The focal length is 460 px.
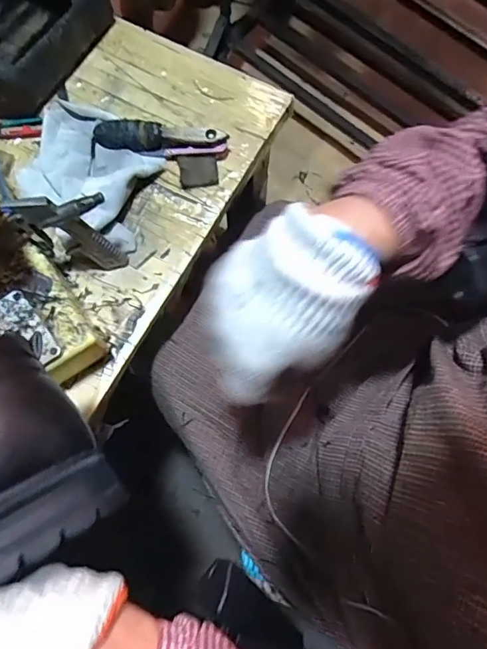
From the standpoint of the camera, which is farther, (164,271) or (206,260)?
(206,260)

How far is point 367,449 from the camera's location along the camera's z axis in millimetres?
356

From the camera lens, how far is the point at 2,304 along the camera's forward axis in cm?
38.6

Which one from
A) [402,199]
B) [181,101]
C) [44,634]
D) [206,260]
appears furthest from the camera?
[206,260]

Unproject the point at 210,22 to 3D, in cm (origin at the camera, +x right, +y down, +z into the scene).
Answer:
(-9.0, -81.3, 124.9)

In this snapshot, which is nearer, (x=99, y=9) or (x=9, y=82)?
(x=9, y=82)

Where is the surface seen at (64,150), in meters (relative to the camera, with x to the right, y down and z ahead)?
(-0.189, -0.184, 0.487)

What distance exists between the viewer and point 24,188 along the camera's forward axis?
511 millimetres

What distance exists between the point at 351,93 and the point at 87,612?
4.060 ft

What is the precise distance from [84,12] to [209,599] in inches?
36.41

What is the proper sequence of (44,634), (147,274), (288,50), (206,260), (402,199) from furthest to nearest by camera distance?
(288,50)
(206,260)
(147,274)
(402,199)
(44,634)

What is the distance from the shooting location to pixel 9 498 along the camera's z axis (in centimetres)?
23.1

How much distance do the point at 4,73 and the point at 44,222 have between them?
0.649 feet

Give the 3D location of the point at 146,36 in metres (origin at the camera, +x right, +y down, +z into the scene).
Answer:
(-0.119, -0.354, 0.570)

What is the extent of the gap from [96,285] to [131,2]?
1007 millimetres

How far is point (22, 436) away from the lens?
254 mm

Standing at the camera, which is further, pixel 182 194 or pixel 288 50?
pixel 288 50

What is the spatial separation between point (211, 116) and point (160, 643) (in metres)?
0.510

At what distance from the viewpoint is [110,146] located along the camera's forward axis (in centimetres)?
51.4

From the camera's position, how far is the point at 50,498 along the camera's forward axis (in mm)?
241

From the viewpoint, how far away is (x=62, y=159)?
1.598 feet

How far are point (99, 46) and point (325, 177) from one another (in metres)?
0.641

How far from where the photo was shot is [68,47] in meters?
0.539
